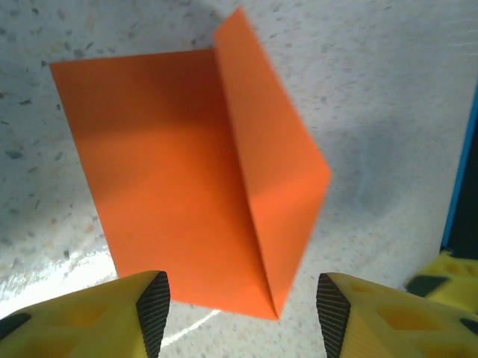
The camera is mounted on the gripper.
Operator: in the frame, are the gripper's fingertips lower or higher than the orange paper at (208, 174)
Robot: lower
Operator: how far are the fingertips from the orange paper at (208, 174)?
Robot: 0.068m
